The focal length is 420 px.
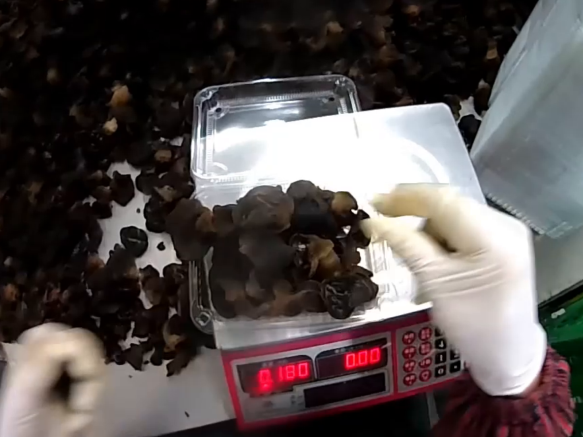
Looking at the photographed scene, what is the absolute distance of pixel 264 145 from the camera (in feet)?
1.44

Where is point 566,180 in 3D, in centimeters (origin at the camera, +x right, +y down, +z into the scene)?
(31.6, -4.6, 39.7)

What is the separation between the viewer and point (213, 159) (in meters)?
0.42

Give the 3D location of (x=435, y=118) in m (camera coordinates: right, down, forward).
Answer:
(0.164, -0.114, 0.441)

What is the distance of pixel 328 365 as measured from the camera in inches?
15.56

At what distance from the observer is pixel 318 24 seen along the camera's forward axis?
0.48 meters

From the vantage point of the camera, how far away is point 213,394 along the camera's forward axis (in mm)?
436

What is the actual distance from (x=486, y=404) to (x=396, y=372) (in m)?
0.19

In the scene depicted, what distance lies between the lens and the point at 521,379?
0.627ft

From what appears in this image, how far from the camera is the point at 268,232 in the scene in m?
0.33

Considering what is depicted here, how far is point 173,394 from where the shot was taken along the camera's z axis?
17.18 inches

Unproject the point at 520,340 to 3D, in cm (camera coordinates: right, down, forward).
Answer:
(12.1, 6.2, 18.6)

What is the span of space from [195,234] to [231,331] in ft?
0.31

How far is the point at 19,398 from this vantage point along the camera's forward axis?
220 millimetres
